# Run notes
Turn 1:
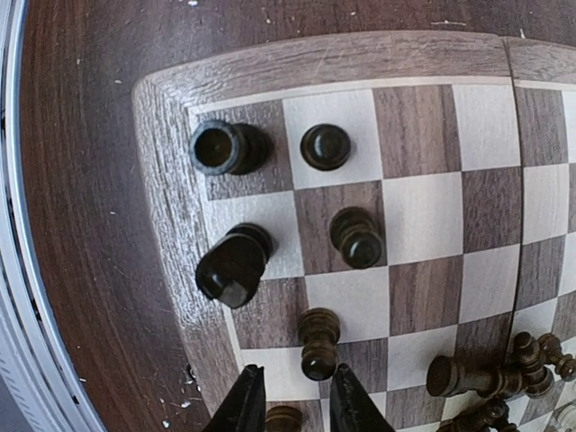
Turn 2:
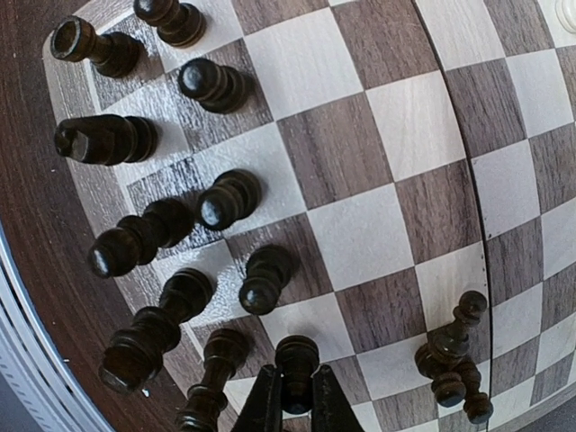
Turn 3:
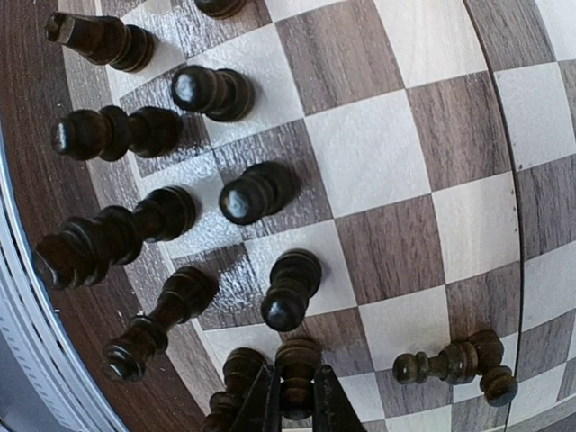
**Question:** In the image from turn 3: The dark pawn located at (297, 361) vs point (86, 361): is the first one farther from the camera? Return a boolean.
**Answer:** false

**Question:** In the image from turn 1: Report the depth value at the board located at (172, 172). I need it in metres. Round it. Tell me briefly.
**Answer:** The board located at (172, 172) sits 0.10 metres from the camera.

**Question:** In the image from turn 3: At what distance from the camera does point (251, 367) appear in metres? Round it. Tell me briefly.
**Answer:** The image puts point (251, 367) at a depth of 0.10 metres.

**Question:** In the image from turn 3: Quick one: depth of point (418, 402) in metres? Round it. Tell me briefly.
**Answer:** The distance from the camera to point (418, 402) is 0.10 metres.

